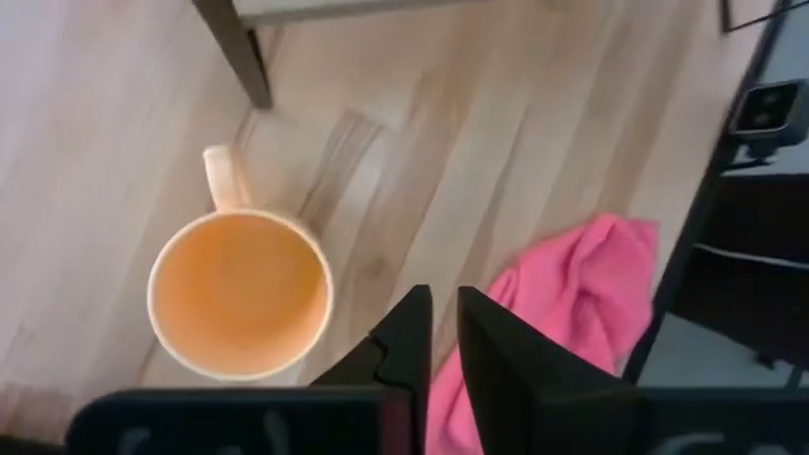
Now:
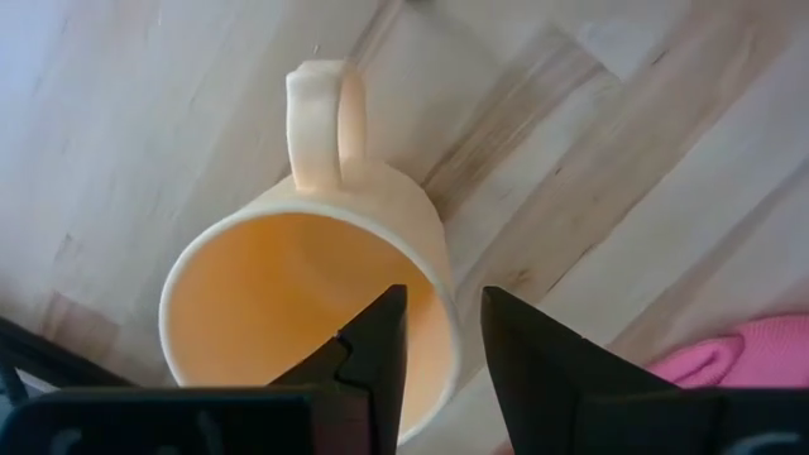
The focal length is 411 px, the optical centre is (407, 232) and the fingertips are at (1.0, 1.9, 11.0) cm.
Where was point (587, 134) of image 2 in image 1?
[388, 165]
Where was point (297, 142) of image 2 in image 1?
[215, 182]
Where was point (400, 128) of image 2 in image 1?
[275, 183]
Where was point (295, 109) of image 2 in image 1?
[211, 165]
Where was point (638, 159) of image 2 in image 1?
[422, 173]
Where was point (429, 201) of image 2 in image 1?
[307, 225]
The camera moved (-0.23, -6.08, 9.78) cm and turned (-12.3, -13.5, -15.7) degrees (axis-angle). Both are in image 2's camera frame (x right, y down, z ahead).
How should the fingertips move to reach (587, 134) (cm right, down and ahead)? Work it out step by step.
In image 1: (388, 165)
Lens distortion: small
Corrected for the turn = (388, 165) rotated by (12.3, 13.5, 15.7) degrees = (520, 79)
Disparity in x = 520 - 587 = -67 px
Pixels from centre = 520 - 407 = 113 px
Depth = (focal length · move right - pixels from centre · move ahead) / disparity = (411 · (-0.23) - 113 · 9.78) / (-67) = (-94.53 - 1105.14) / (-67) = -1199.67 / (-67) = 17.9 cm
Right of the camera = (x - centre x) · depth / focal length = (587 - 407) · 17.9 / 411 = 7.8 cm
Down from the camera = (y - centre y) · depth / focal length = (134 - 232) · 17.9 / 411 = -4.3 cm
From the fingertips = (right, down, depth) - fingertips = (7.8, -4.3, 17.9) - (1.0, 1.9, 11.0) = (6.8, -6.2, 6.9) cm
Between the fingers? no
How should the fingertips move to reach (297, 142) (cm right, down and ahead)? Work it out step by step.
In image 1: (215, 182)
Lens distortion: small
Corrected for the turn = (215, 182) rotated by (12.3, 13.5, 15.7) degrees = (346, 59)
Disparity in y = 59 - 142 = -83 px
Pixels from centre = 59 - 232 = -173 px
Depth = (focal length · move down - pixels from centre · move ahead) / disparity = (411 · (-6.08) - (-173) · 9.78) / (-83) = (-2498.88 - (-1691.94)) / (-83) = -806.94 / (-83) = 9.7 cm
Right of the camera = (x - centre x) · depth / focal length = (297 - 407) · 9.7 / 411 = -2.6 cm
Down from the camera = (y - centre y) · depth / focal length = (142 - 232) · 9.7 / 411 = -2.1 cm
From the fingertips = (right, down, depth) - fingertips = (-2.6, -2.1, 9.7) - (1.0, 1.9, 11.0) = (-3.6, -4.0, -1.3) cm
Between the fingers? no
